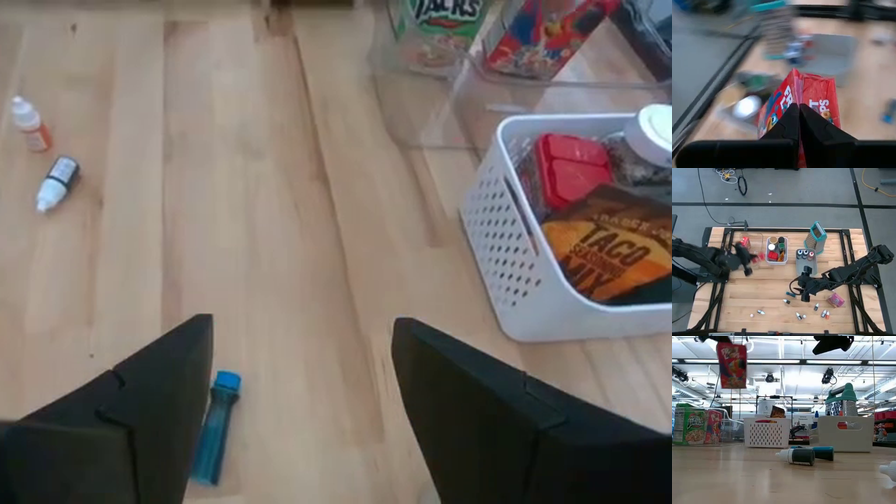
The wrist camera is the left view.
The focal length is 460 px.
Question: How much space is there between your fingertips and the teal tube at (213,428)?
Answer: Around 184 mm.

